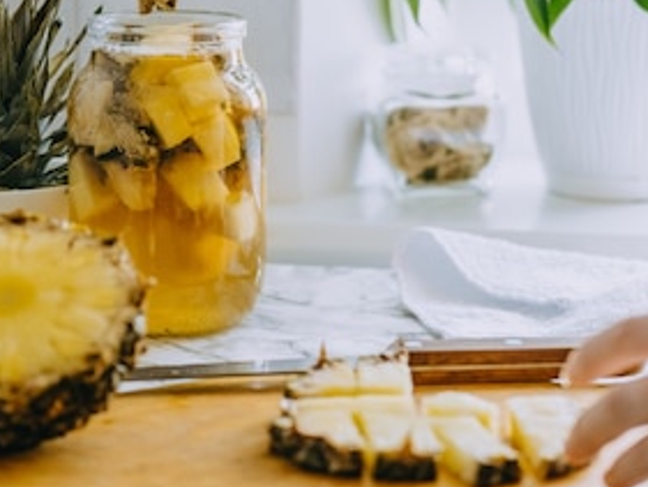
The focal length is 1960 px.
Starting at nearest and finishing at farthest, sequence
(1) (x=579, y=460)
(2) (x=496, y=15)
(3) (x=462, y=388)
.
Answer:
(1) (x=579, y=460) → (3) (x=462, y=388) → (2) (x=496, y=15)

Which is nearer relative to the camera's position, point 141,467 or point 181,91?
point 141,467

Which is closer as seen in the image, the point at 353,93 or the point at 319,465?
the point at 319,465

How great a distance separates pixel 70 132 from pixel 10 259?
29 cm

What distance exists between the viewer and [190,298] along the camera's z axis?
1.31m

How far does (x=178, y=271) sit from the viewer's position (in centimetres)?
130

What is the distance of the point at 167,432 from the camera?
3.53 feet

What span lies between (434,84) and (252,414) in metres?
0.71

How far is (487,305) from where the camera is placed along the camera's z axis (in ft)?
4.63

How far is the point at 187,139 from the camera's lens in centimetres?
127

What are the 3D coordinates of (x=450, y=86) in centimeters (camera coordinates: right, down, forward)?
(11, -14, 178)

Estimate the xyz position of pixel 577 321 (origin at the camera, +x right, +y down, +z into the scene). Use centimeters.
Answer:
(18, 5, 136)

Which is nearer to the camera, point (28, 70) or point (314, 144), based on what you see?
point (28, 70)

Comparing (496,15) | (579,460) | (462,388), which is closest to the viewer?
(579,460)

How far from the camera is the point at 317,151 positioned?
5.75ft

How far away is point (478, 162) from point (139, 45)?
22.8 inches

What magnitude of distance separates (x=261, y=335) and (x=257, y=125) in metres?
0.15

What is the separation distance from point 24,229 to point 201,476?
0.17 m

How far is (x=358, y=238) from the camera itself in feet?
5.44

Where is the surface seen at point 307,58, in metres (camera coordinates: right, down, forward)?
(-0.01, -0.16, 1.70)

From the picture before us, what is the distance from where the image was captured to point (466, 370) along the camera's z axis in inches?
46.9

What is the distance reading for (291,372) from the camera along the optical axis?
46.7 inches

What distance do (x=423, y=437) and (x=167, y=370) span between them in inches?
8.3
